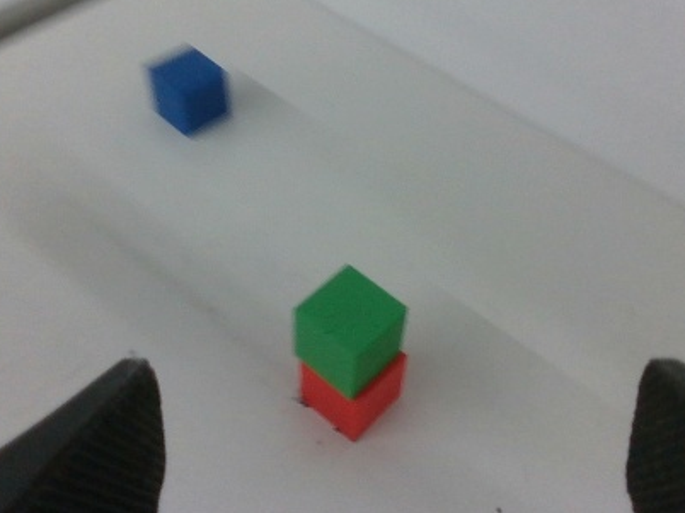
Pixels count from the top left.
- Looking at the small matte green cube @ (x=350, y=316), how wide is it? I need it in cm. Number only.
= 7.0
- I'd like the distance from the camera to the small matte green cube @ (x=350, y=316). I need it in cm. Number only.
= 45.8
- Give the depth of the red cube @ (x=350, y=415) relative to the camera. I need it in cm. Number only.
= 49.6
